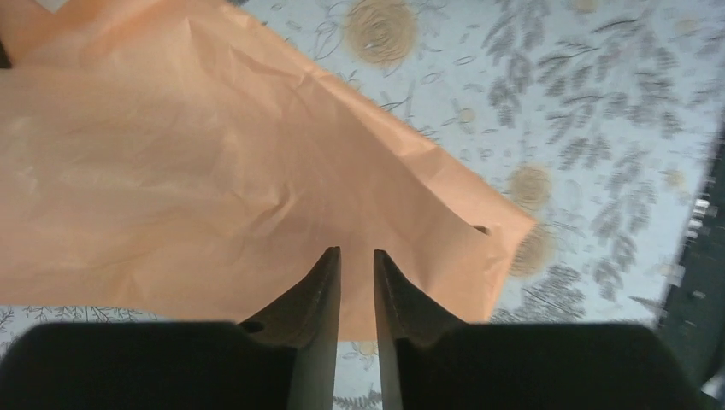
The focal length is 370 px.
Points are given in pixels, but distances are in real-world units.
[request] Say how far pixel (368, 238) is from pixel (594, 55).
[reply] 0.189 m
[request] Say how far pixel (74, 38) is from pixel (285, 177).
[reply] 0.150 m
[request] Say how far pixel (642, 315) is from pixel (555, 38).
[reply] 0.202 m
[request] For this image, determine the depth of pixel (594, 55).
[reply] 0.236 m
